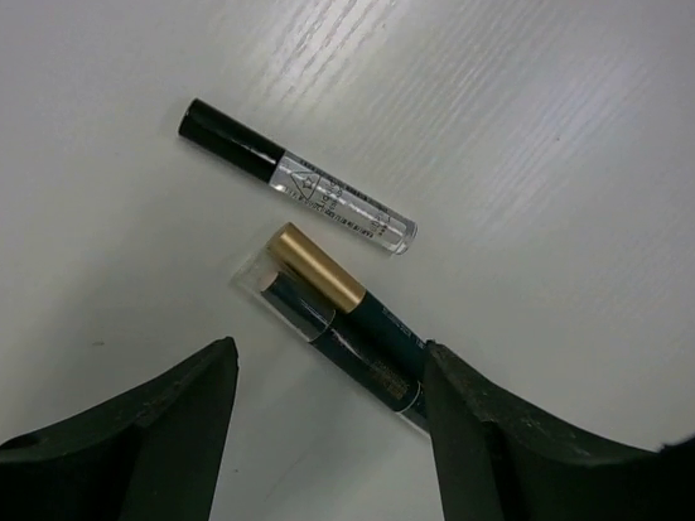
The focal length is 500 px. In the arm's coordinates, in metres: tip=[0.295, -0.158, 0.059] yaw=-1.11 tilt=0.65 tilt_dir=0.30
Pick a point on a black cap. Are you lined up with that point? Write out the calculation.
Black cap: pixel (230, 139)
Going straight down, the gripper lands at: (320, 314)
Gap right in the image ≈ -0.029 m
Gap up in the image ≈ 0.063 m
Image right, in the arm's axes = (cos(yaw), sin(yaw)) = (cos(-1.11), sin(-1.11)) = (0.445, -0.896)
Image up, in the arm's axes = (-sin(yaw), cos(yaw)) = (0.896, 0.445)
Move = gap right · image right + gap up · image up = -0.029 · (0.445, -0.896) + 0.063 · (0.896, 0.445) = (0.044, 0.054) m
Target = tip + move = (0.295, -0.158) + (0.044, 0.054) = (0.339, -0.104) m
Distance to move = √(0.044² + 0.054²) = 0.070 m
Lined up (within 0.02 m)? 0.070 ≥ 0.02, so no
